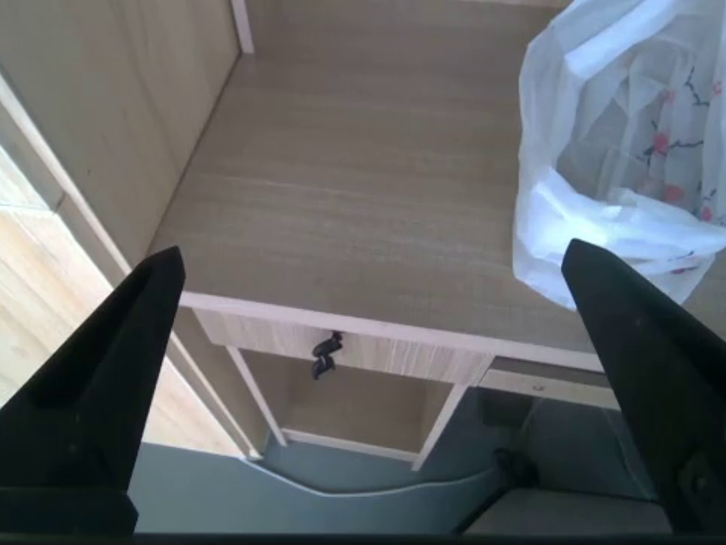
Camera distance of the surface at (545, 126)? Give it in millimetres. Somewhere near 404 millimetres.
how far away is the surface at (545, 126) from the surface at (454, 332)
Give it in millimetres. Somewhere around 180 millimetres.
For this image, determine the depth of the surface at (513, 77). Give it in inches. Approximately 20.9 inches.
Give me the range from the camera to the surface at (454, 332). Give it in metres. 0.368 metres.
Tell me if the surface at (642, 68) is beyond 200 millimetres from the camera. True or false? True.
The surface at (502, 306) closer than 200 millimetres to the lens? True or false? False.
